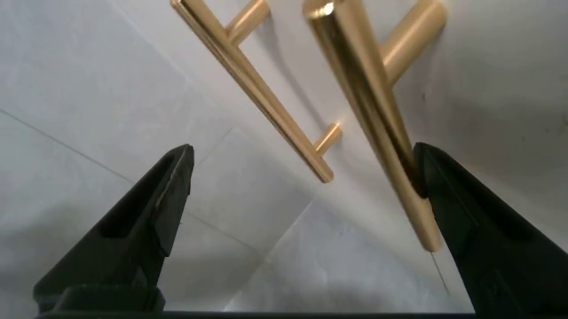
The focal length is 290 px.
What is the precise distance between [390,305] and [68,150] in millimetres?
689

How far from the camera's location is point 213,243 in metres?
0.749

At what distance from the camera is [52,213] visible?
0.522 meters

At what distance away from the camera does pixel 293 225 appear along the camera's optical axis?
84.8 centimetres

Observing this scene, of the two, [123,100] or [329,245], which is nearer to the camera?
[123,100]

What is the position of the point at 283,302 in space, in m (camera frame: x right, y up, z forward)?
(0.001, -0.392, 0.788)

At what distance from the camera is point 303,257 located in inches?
30.68

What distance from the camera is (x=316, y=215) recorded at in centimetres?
80.5

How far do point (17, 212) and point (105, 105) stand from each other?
23.5 centimetres

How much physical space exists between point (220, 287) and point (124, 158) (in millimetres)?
491

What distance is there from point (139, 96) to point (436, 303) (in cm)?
69.0

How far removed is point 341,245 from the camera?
2.383ft

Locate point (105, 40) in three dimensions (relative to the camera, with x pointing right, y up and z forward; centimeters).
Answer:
(-29.0, 19.3, 47.0)

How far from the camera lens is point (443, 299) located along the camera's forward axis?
56.8cm

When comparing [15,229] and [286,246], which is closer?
[15,229]

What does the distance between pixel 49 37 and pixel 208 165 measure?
1.124 ft

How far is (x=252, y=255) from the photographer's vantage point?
0.852 metres

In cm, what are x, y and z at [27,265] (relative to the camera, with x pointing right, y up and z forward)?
(-47.0, -19.6, 52.9)

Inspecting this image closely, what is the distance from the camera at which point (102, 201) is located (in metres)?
0.557

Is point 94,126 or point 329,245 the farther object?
point 329,245

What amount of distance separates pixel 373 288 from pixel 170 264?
479 millimetres
